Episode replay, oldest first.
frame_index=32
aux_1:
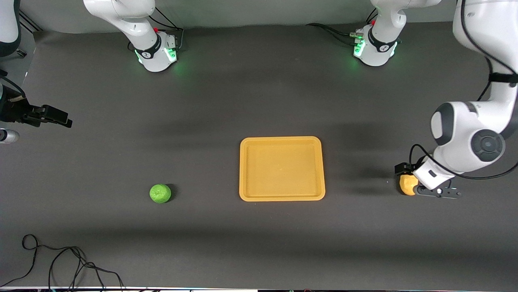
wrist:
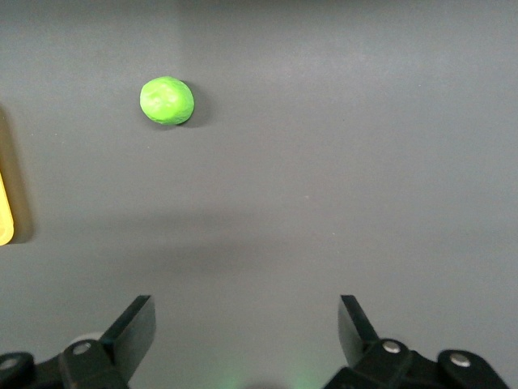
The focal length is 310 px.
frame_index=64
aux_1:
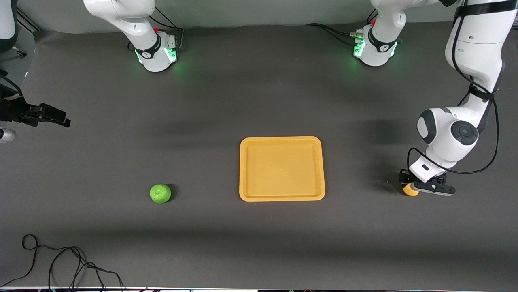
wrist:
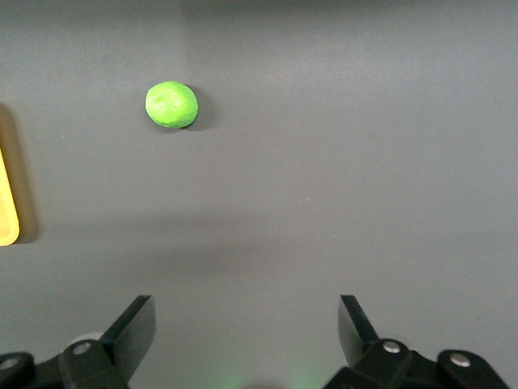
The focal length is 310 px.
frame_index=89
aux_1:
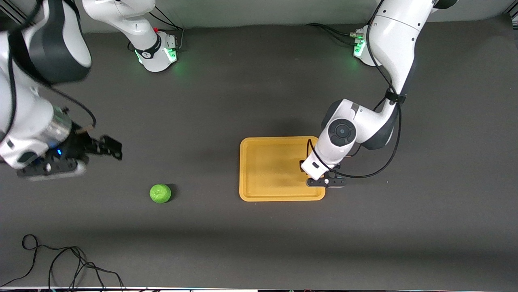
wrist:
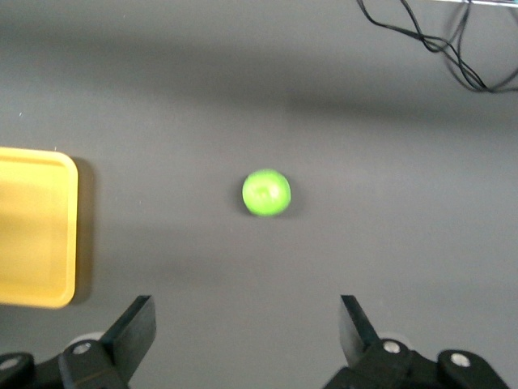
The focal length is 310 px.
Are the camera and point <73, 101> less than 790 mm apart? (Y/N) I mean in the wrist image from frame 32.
Y
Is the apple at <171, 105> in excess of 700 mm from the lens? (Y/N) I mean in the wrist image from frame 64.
N
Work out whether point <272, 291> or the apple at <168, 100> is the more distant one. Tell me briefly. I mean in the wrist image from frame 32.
Farther: point <272, 291>
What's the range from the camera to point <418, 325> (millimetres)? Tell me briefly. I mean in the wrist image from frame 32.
Approximately 616 mm.
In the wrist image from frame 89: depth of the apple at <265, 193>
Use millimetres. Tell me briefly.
About 463 mm from the camera.
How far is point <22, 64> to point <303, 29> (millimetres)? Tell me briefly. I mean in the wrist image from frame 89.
Best guess: 473 mm.
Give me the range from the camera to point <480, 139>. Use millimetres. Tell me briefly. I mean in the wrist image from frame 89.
About 515 mm.
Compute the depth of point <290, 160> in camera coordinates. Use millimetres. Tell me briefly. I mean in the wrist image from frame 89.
Somewhere near 526 mm.
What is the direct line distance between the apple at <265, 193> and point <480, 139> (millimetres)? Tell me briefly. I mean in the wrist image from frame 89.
Roughly 372 mm.
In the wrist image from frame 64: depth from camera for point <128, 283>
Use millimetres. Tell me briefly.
Roughly 617 mm from the viewpoint.
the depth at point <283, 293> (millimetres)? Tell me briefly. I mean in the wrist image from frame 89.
Maybe 548 mm.
